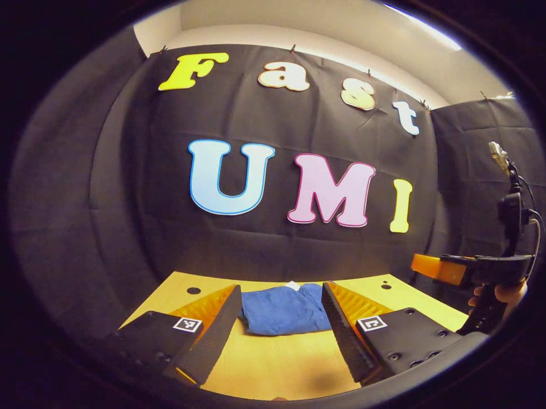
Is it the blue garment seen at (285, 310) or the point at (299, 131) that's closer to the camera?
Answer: blue garment seen at (285, 310)
